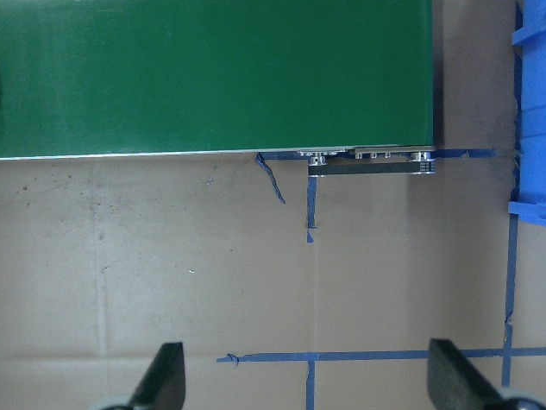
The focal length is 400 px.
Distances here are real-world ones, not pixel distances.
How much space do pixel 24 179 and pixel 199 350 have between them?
0.283 meters

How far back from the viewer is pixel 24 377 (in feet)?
1.564

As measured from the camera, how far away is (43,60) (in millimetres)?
380

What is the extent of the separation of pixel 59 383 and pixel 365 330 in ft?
1.224

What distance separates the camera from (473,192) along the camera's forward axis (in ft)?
1.523

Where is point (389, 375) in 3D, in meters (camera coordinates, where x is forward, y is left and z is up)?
(0.483, -0.141, -0.206)

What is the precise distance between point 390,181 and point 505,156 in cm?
13.6

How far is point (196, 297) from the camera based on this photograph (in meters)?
0.471

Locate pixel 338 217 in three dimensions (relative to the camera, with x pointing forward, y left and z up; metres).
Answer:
(0.465, -0.076, -0.014)

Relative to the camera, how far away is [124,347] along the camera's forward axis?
0.475 meters

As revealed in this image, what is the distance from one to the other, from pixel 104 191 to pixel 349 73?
0.977ft

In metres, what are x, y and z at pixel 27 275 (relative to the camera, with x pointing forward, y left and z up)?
(0.467, 0.287, -0.083)

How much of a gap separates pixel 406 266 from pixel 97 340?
0.377 metres

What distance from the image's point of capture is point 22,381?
47.7cm

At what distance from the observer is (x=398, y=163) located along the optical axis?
0.394m

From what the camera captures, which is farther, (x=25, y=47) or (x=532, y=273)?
(x=532, y=273)

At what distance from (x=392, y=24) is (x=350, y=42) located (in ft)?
0.142

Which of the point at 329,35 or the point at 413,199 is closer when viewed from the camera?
the point at 329,35

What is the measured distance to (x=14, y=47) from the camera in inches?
14.92

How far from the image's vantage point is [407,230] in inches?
18.40
